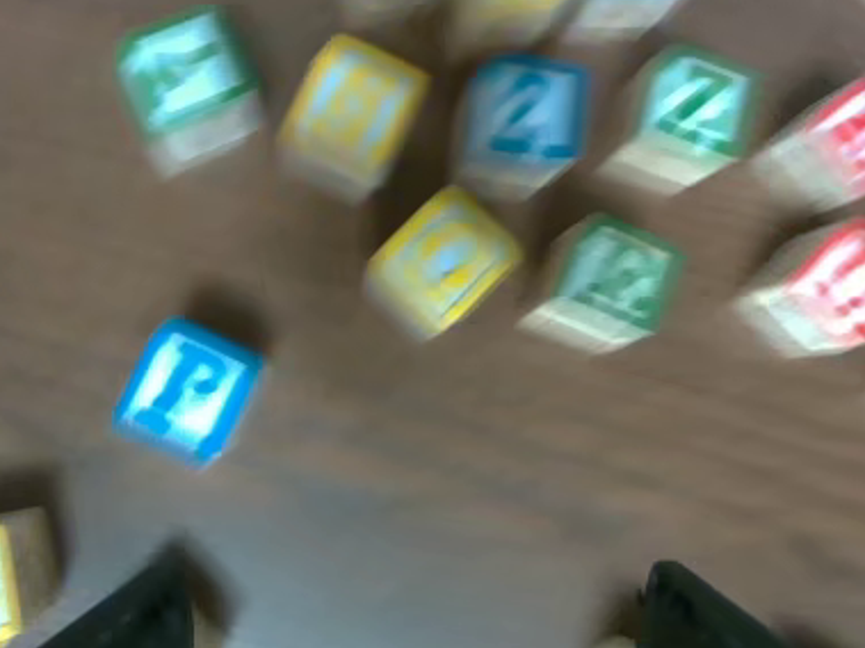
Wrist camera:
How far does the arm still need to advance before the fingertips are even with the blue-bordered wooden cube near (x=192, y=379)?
10.7 cm
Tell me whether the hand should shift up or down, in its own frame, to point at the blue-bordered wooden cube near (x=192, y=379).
down
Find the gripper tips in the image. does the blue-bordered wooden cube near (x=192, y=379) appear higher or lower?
higher
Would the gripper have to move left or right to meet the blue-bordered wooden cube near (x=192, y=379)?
left
